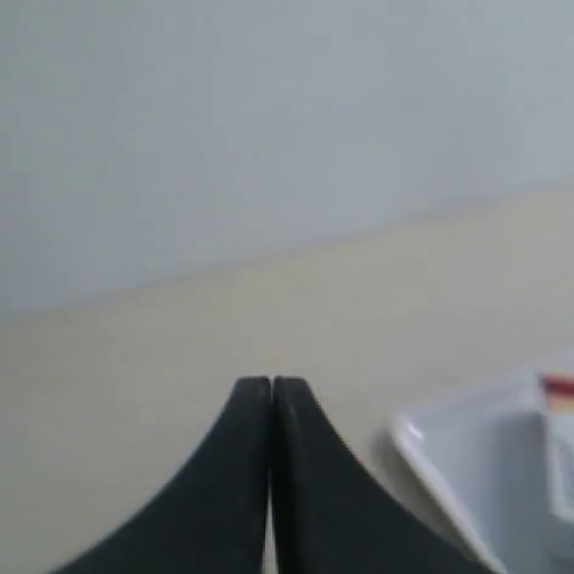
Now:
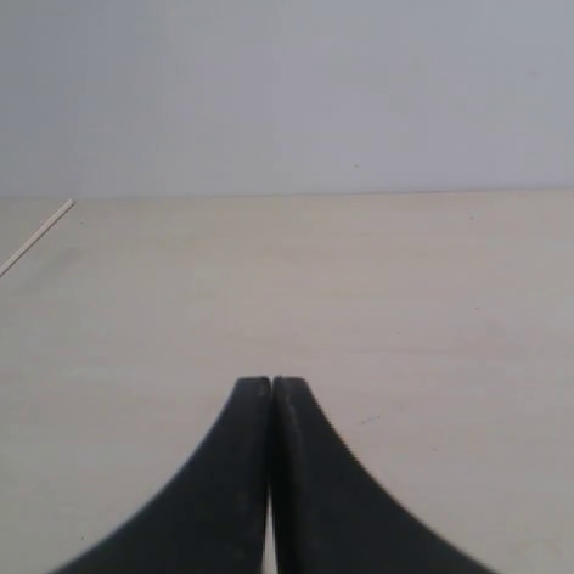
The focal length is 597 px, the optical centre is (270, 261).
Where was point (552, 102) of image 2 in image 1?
[263, 176]
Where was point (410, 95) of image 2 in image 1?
[136, 189]
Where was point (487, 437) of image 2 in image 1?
hidden
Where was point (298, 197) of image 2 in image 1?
[47, 307]
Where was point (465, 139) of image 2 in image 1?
[198, 219]
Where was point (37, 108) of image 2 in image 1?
out of view
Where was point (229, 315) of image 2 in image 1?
out of view
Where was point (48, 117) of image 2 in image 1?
out of view
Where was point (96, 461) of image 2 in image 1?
out of view
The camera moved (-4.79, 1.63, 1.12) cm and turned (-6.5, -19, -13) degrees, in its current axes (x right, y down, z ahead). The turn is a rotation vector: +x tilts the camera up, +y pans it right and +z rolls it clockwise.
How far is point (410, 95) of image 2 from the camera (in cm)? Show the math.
In image 1: (136, 189)
Lens distortion: small
With the camera's turn undone = (136, 189) rotated by (6.5, 19, 13) degrees = (362, 114)
Parallax in x = 362 - 410 = -48 px
Pixels from centre = 362 - 270 = 92 px
Depth = (focal length * move right - pixels from centre * move ahead) / parallax = (597 * (-4.79) - 92 * 1.12) / (-48) = (-2859.63 - 103.04) / (-48) = -2962.67 / (-48) = 61.7 cm
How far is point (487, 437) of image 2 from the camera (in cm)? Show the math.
In image 1: hidden, so can't triangulate
Depth ~ 35.9 cm
